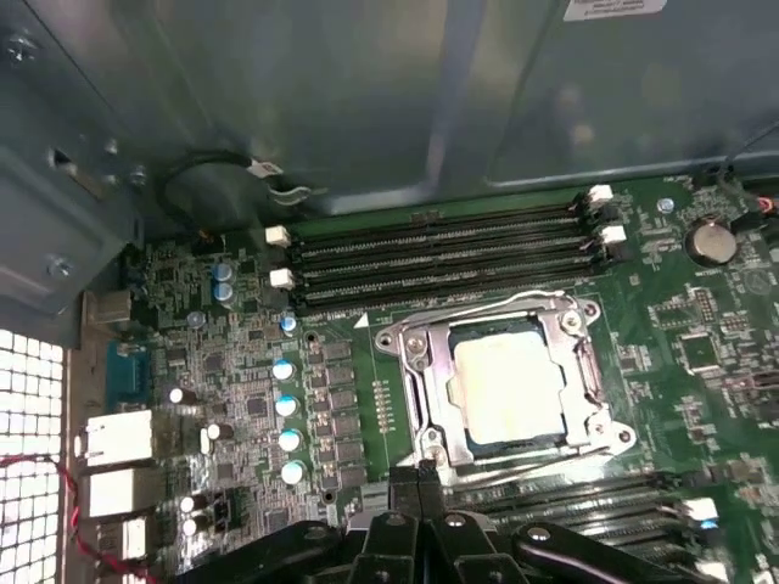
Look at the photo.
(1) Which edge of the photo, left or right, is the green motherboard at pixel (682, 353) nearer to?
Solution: right
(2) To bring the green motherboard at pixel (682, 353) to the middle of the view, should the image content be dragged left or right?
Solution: left
